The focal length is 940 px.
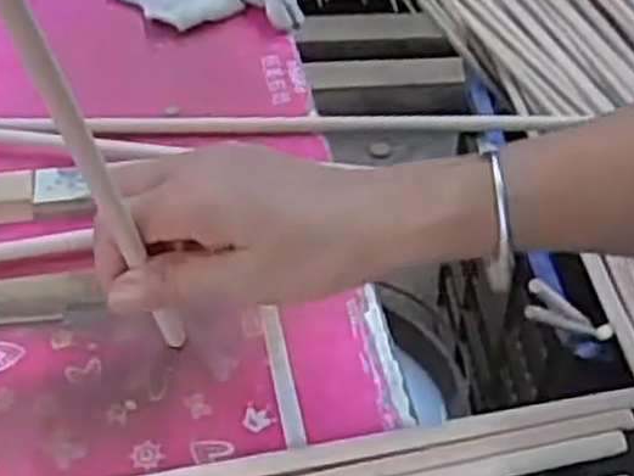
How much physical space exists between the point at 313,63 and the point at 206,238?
125.7 cm

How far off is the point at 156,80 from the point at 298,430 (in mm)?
301

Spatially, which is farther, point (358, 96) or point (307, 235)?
point (358, 96)

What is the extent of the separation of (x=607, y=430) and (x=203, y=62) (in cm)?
37.5

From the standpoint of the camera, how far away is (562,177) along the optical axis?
39.9 centimetres

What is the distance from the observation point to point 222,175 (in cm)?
40.0

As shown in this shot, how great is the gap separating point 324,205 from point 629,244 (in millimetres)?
134

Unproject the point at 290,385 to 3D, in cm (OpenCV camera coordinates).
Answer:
(-1.4, 7.3, 47.8)

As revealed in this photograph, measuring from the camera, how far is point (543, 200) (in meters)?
0.403

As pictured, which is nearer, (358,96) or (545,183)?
(545,183)

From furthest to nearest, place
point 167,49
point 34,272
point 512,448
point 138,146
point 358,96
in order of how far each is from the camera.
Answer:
point 358,96, point 167,49, point 138,146, point 34,272, point 512,448

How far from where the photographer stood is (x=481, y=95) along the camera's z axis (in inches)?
42.72

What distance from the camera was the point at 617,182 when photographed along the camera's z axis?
1.328ft

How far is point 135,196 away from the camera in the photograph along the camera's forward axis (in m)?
0.409

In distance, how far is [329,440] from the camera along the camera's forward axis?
453 millimetres

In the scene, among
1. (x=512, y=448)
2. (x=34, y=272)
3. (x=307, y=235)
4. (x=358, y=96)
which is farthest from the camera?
(x=358, y=96)

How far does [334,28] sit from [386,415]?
1292mm

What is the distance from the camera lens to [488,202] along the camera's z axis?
0.392 m

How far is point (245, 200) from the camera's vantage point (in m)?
0.391

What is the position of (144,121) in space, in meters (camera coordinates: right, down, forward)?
(-0.115, -0.078, 0.616)

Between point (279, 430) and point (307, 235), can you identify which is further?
point (279, 430)

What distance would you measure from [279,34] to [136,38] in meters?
0.108

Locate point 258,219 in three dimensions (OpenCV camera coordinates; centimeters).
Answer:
(-2.4, -0.8, 38.9)
